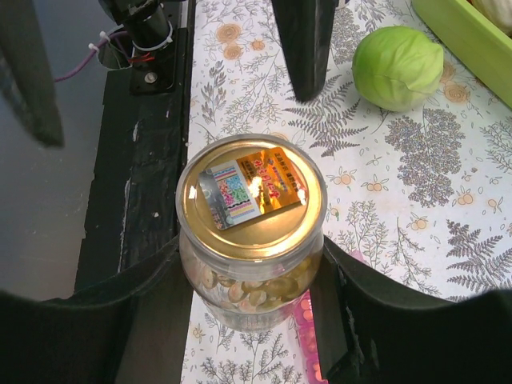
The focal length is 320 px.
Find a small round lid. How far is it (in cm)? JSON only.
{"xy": [274, 234], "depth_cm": 7.6}
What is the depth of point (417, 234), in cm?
33.7
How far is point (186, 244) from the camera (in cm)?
10.5
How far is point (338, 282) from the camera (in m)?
0.093
